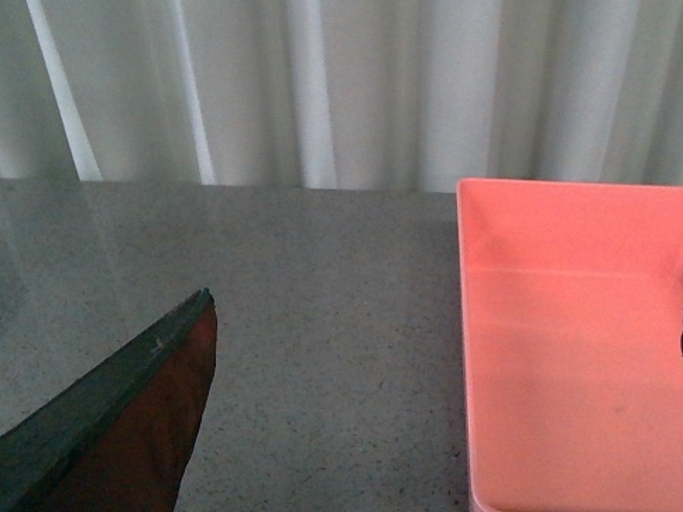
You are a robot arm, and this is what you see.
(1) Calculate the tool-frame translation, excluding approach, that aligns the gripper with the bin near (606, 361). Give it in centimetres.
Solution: Right 16.8 centimetres and down 29.3 centimetres
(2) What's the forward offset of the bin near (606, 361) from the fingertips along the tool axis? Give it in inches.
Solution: ~10.0 inches
